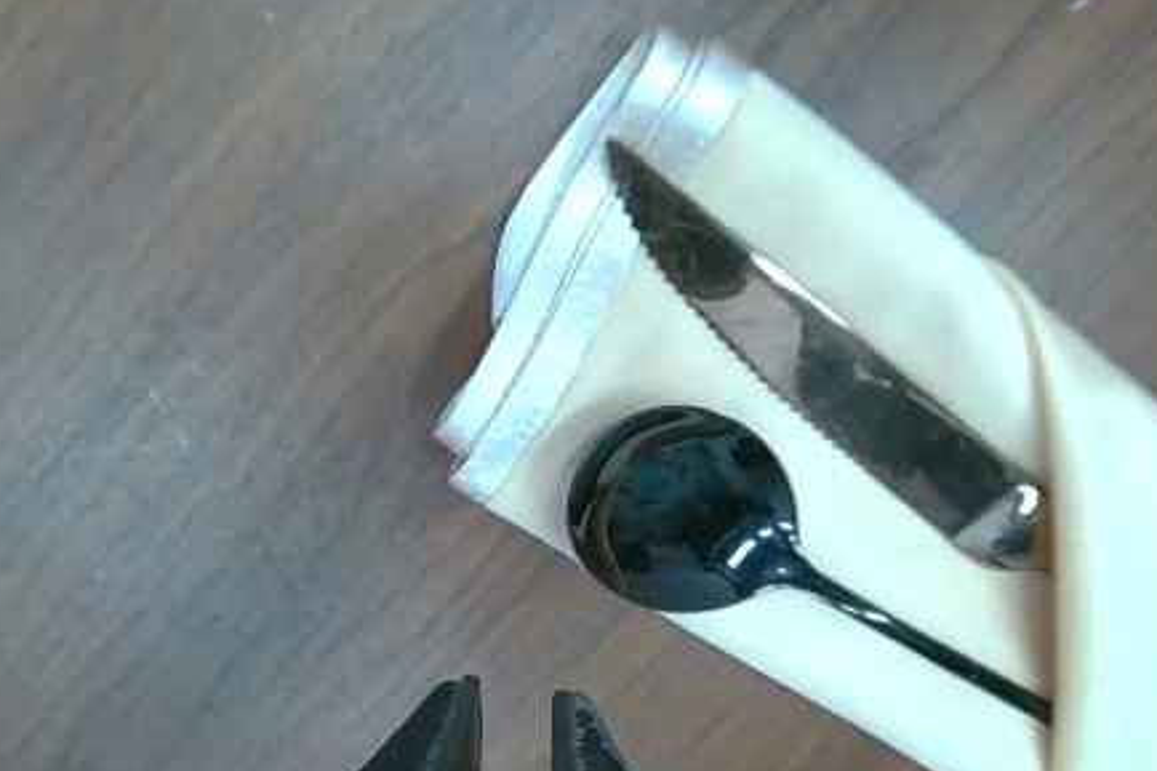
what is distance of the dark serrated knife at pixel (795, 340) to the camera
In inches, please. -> ~7.7 in.
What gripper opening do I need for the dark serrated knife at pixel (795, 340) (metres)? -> ~0.018 m.
